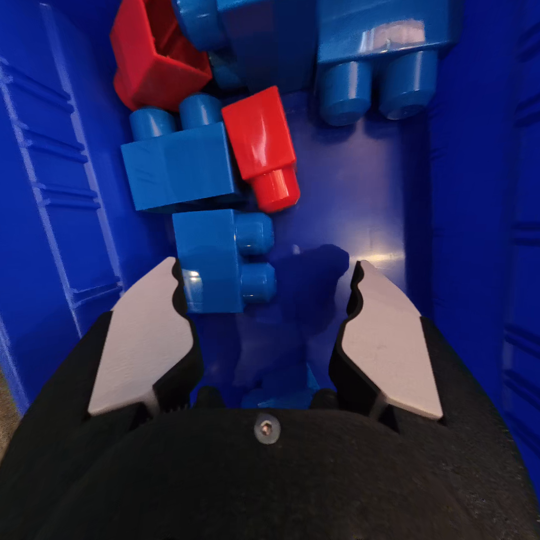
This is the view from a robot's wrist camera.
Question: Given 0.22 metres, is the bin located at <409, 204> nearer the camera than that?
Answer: Yes

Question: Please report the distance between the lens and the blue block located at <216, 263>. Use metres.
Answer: 0.131 metres

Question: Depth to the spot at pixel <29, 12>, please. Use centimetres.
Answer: 9.9 centimetres

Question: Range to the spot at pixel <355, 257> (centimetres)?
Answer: 15.8 centimetres

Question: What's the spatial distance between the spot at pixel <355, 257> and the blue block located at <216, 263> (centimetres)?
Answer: 9.4 centimetres

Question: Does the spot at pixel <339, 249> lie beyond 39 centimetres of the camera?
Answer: No

